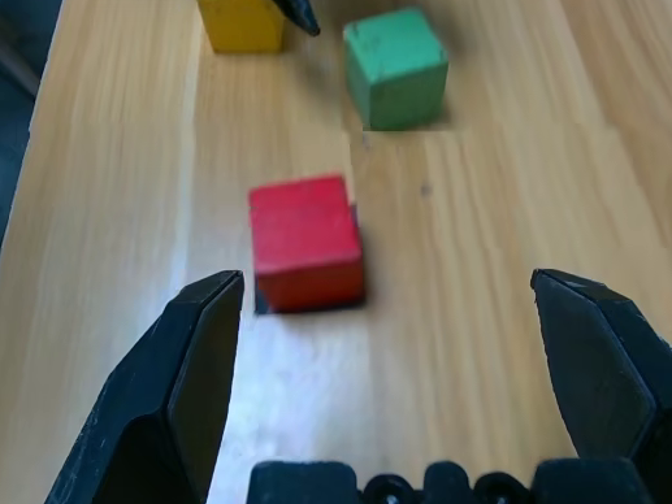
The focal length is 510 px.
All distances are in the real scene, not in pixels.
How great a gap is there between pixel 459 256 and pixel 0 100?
1.588m

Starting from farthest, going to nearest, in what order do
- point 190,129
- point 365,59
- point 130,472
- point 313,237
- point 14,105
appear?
1. point 14,105
2. point 190,129
3. point 365,59
4. point 313,237
5. point 130,472

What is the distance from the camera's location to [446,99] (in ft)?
0.908

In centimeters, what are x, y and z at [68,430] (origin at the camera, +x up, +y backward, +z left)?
(-7.1, -20.0, 10.7)

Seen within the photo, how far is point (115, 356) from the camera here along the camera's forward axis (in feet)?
0.703

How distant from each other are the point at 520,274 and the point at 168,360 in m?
0.178

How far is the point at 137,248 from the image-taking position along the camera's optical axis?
9.40 inches

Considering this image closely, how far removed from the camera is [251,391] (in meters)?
0.205

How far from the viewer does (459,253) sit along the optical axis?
0.761ft

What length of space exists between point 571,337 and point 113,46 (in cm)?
30.4

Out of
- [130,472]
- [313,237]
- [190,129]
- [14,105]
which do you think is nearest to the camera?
[130,472]

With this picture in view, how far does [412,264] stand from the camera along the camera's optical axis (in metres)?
0.230

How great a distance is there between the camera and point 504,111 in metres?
0.271

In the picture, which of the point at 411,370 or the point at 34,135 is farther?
the point at 34,135

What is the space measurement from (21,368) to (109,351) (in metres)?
0.038

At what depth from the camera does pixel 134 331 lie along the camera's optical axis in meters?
0.219

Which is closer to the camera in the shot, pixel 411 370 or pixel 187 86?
pixel 411 370

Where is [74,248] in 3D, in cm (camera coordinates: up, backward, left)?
(0.1, -24.0, 12.3)

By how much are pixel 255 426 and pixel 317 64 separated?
0.200 meters

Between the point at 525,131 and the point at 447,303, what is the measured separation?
0.350 ft

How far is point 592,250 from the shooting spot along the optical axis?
230 mm

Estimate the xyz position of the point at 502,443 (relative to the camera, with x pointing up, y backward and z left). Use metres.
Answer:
(-0.073, -0.192, -0.063)

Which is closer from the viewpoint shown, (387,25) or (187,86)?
(387,25)
